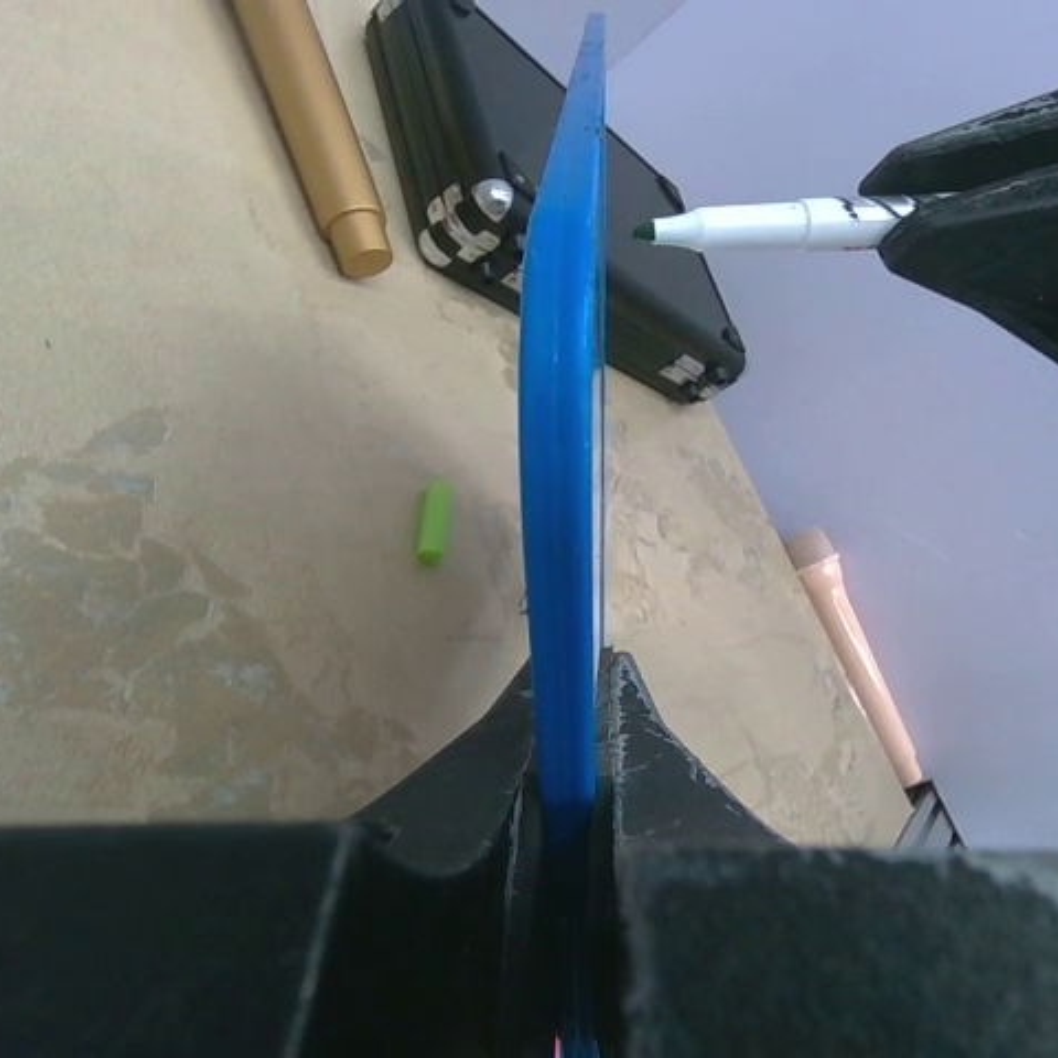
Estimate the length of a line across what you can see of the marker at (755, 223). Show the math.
Physical span ≈ 4.8 cm
Endpoints: (646, 223), (895, 223)
Span in pixels = 895 − 646 = 249 px
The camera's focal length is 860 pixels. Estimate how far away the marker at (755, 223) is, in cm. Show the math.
Depth = focal length × physical span ÷ span in pixels = 860 × 4.8 ÷ 249 = 16.6 cm
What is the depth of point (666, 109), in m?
0.81
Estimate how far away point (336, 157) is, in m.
0.40
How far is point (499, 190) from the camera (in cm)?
45.1
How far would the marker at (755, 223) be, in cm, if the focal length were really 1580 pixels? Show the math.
Depth = focal length × physical span ÷ span in pixels = 1580 × 4.8 ÷ 249 = 30.5 cm
